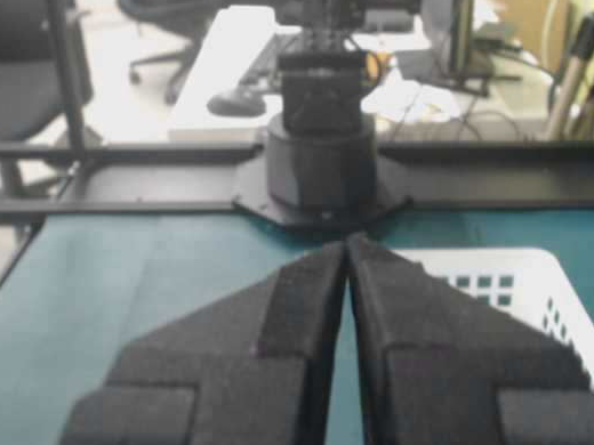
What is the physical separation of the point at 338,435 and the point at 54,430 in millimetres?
199

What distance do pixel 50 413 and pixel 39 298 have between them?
155 mm

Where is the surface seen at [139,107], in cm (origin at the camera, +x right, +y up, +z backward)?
(-54.7, 40.0, -261.7)

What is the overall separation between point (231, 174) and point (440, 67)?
0.575 m

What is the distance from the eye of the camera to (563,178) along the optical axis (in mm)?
876

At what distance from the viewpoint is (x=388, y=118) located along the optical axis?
111.7 cm

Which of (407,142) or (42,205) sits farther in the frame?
(407,142)

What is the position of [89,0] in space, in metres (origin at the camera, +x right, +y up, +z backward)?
(-0.830, 0.890, -3.022)

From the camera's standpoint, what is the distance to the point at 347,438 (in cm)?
50.7

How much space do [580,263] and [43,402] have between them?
49.6 cm

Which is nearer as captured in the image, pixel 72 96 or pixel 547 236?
pixel 547 236

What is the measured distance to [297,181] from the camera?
766 millimetres

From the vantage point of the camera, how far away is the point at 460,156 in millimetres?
924

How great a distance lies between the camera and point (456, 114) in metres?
1.152

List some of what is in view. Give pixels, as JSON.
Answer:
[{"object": "basket", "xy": [528, 289]}]

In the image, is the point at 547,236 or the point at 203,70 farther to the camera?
the point at 203,70

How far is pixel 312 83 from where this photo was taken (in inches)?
29.29

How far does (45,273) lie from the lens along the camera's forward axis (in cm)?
70.0
